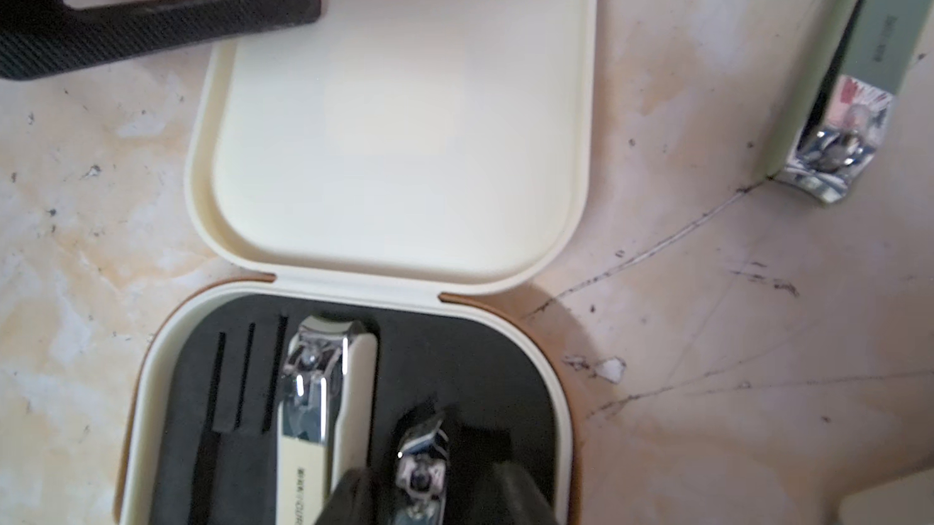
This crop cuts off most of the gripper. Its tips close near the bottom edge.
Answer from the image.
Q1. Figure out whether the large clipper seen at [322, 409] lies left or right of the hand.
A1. left

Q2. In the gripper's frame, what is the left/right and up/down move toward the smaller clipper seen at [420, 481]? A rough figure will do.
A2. left: 1 mm / up: 2 mm

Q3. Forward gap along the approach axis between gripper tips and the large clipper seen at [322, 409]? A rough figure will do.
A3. ~13 mm

